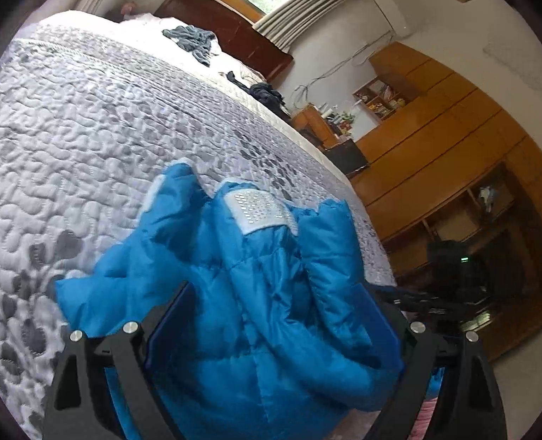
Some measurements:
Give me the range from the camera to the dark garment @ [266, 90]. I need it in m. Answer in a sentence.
The depth of the dark garment @ [266, 90] is 0.806 m.
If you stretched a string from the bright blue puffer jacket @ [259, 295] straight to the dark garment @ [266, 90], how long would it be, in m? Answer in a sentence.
The distance of the bright blue puffer jacket @ [259, 295] from the dark garment @ [266, 90] is about 0.910 m.
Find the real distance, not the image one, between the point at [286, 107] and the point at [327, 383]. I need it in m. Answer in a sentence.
Between the point at [286, 107] and the point at [327, 383], the distance is 3.167 m.
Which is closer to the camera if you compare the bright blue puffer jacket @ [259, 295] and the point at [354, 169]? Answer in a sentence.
Between the bright blue puffer jacket @ [259, 295] and the point at [354, 169], the one closer to the camera is the bright blue puffer jacket @ [259, 295].
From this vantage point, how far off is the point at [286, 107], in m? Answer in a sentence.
The z-distance from the camera to the point at [286, 107] is 2.767 m.
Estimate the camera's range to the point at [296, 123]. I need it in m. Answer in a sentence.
The distance between the camera and the point at [296, 123] comes out to 2.941 m.
